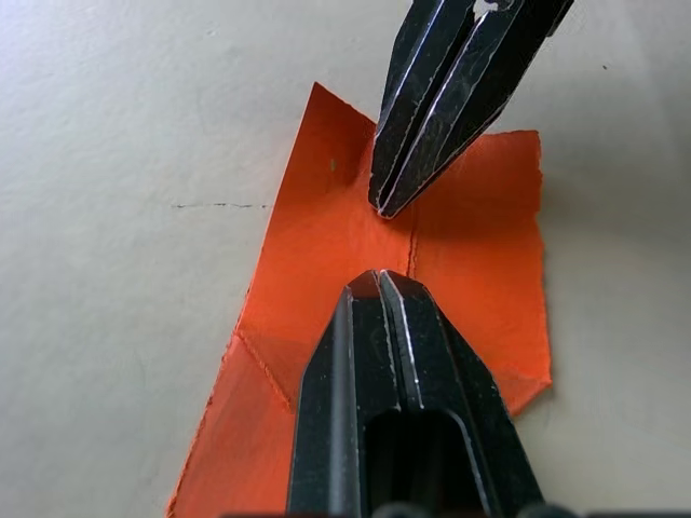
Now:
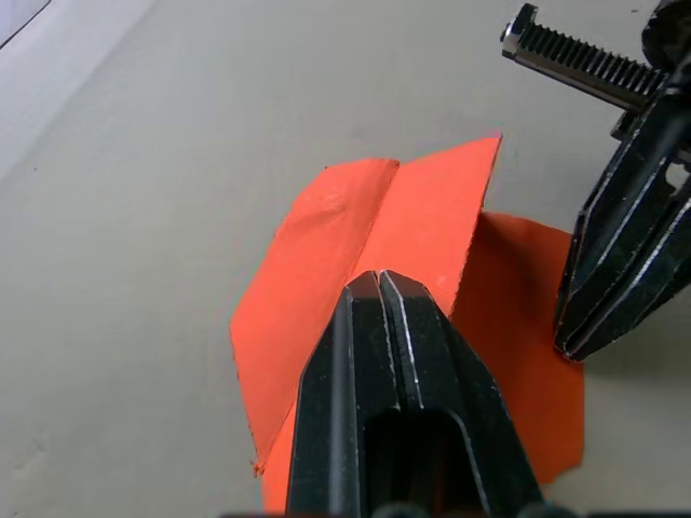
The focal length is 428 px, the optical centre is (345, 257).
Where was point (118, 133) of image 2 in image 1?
out of view
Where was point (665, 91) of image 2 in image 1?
out of view
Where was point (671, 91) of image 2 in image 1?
out of view
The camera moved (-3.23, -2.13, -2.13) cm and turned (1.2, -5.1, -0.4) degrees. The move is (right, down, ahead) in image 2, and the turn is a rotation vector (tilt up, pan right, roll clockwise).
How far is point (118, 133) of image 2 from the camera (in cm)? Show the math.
Same point in image 1: out of view, so can't triangulate
Depth by eye ≈ 17.1 cm
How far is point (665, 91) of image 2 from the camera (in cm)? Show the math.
Same point in image 1: out of view, so can't triangulate
Depth by eye ≈ 11.3 cm
